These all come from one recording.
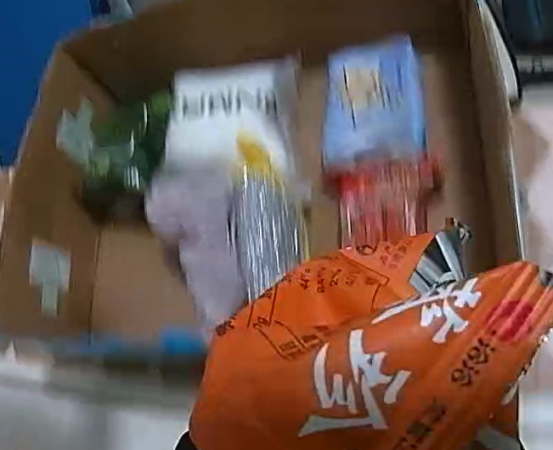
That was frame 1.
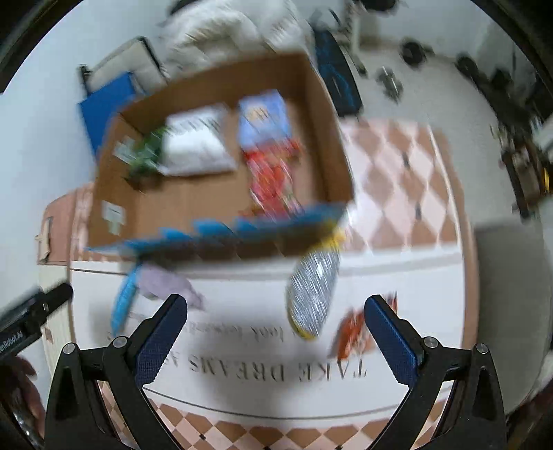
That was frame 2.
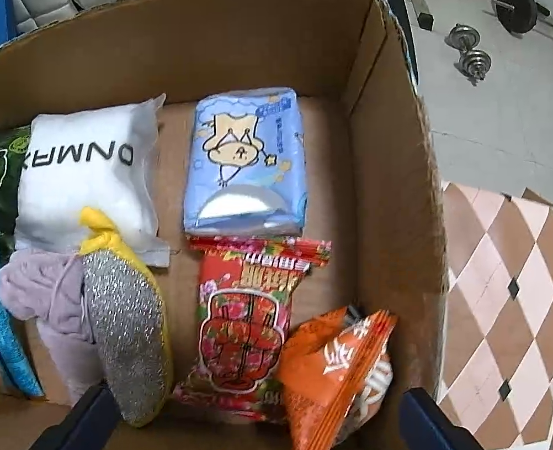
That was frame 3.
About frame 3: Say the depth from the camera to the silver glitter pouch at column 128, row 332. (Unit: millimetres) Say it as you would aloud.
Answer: One hundred sixty-four millimetres
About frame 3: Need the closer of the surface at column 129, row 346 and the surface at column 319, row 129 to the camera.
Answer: The surface at column 129, row 346
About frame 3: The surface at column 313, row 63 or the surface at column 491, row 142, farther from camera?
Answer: The surface at column 491, row 142
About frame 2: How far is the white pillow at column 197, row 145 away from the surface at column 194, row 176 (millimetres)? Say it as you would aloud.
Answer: Fifty-five millimetres
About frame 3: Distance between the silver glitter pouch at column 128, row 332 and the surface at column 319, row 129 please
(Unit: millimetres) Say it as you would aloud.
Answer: One hundred eighty-four millimetres
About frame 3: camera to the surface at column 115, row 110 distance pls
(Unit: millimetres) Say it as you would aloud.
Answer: One hundred ninety-four millimetres
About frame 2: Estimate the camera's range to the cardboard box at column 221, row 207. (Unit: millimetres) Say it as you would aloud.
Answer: Two hundred eighty-seven millimetres
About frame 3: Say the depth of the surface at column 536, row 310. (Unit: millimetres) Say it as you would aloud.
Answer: Two hundred eighteen millimetres
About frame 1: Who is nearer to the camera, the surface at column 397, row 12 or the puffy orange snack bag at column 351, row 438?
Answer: The puffy orange snack bag at column 351, row 438
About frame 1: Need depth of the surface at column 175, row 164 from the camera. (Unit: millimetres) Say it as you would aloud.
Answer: Three hundred fifty-nine millimetres
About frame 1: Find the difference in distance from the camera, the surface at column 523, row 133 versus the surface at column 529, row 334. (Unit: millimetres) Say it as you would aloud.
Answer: Two hundred seventy-five millimetres
